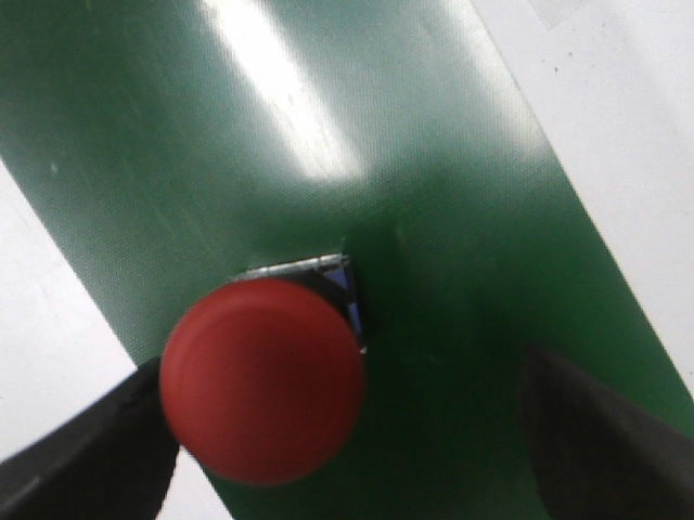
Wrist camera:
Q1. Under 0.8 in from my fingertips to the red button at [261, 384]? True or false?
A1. false

